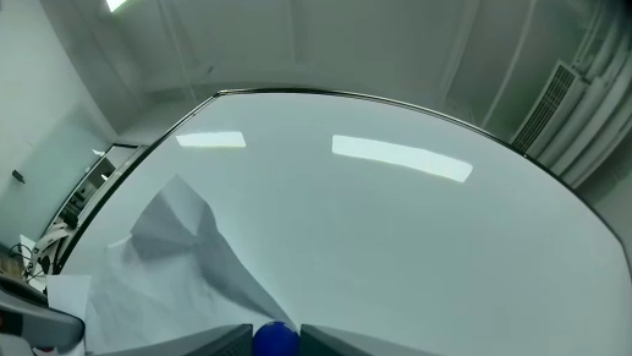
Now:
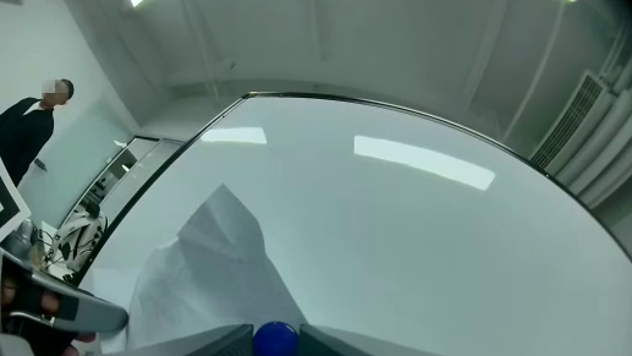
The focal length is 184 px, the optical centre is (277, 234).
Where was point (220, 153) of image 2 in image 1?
[190, 151]
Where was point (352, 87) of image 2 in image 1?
[330, 88]
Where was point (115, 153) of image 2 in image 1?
[93, 162]
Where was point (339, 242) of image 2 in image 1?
[314, 235]
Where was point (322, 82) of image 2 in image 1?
[299, 84]
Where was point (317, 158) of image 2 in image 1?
[289, 150]
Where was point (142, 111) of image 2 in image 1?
[120, 119]
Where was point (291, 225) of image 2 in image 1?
[262, 220]
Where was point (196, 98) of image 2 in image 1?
[174, 103]
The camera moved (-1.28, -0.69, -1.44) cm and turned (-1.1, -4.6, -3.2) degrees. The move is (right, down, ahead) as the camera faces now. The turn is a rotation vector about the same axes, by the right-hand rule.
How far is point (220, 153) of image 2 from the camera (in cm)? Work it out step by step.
Same point in image 1: (190, 151)
Lens distortion: too large to triangulate
Depth ≈ 25.5 cm
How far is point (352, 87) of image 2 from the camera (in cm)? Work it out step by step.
Same point in image 1: (330, 88)
Lens distortion: too large to triangulate
Depth ≈ 145.2 cm
